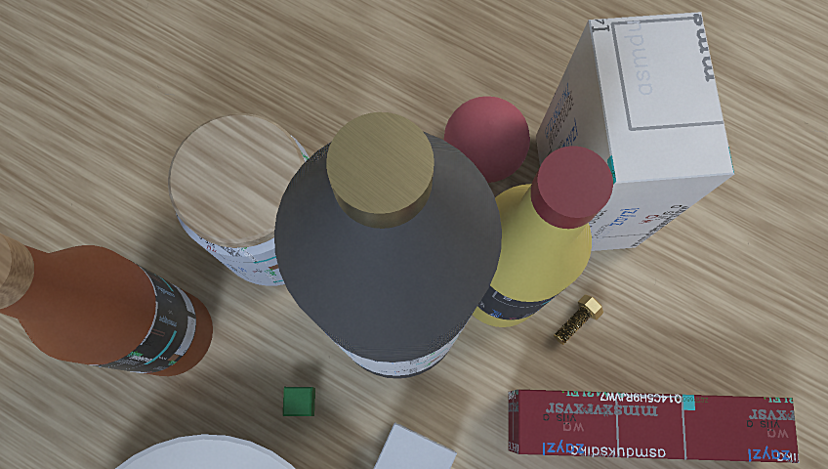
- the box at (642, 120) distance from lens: 36.1 cm
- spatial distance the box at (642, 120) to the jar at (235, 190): 22.1 cm
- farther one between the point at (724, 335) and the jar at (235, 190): The point at (724, 335)
